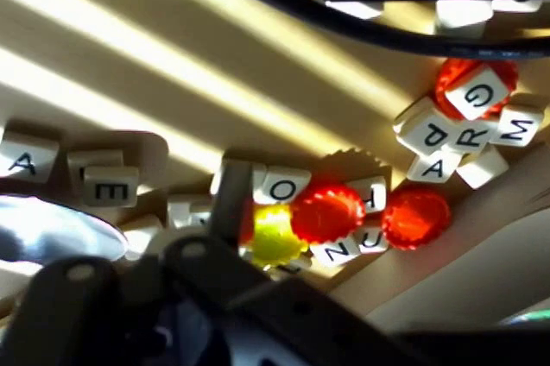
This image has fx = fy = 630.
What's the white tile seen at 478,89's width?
0.019 meters

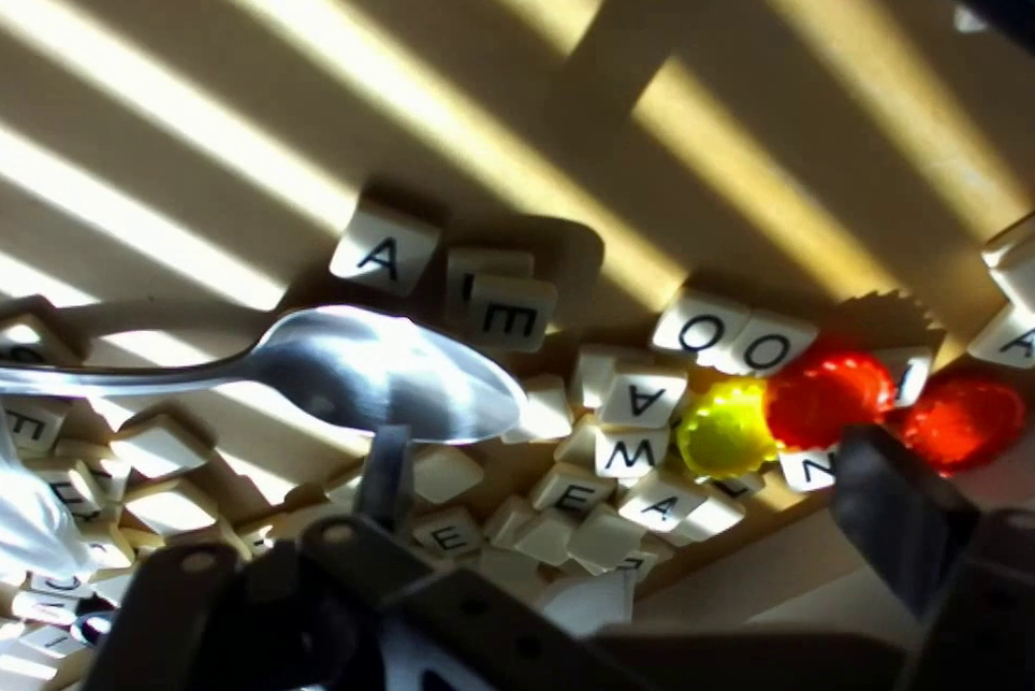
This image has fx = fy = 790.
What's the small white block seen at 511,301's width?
0.018 meters

